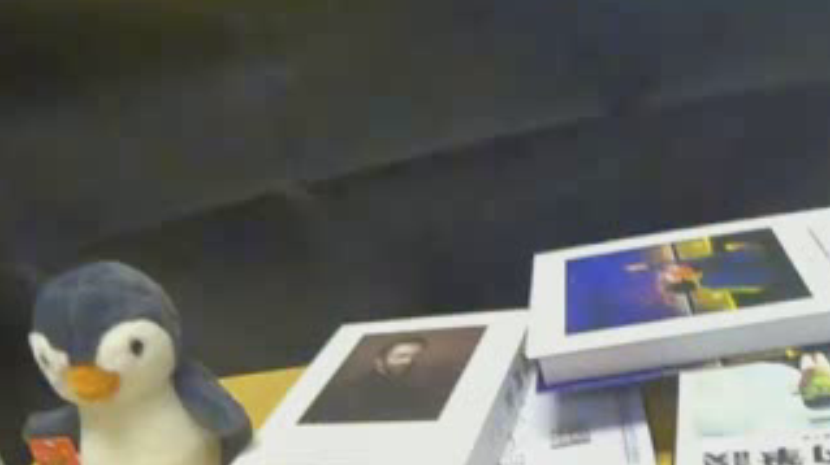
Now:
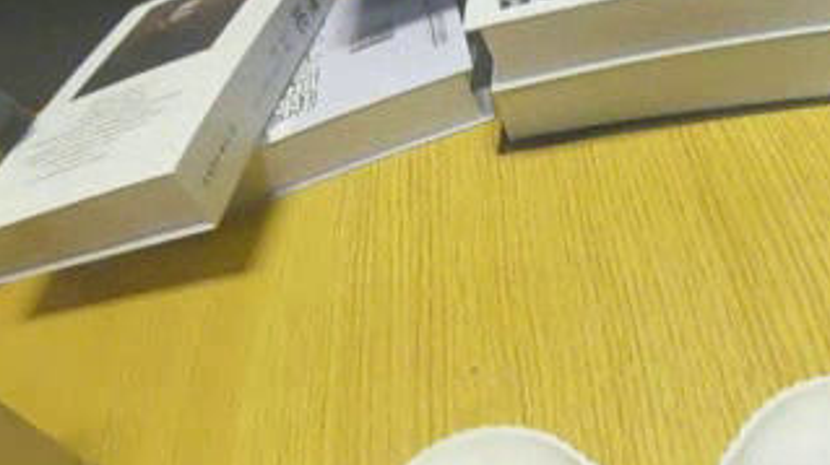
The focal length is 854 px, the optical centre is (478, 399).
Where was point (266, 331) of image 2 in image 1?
out of view
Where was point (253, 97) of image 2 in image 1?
out of view
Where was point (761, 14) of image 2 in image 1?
out of view
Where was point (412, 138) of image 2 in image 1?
out of view
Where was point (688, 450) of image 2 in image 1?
out of view
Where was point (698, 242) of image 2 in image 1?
out of view
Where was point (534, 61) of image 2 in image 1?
out of view
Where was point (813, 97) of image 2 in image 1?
out of view
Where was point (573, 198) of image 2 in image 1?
out of view
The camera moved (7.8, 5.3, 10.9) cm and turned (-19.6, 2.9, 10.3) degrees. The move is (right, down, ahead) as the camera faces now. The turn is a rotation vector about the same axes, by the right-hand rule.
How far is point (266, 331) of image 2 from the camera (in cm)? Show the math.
Same point in image 1: out of view, so can't triangulate
Estimated depth ≈ 34.8 cm
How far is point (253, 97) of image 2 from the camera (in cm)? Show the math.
Same point in image 1: out of view, so can't triangulate
Estimated depth ≈ 39.0 cm
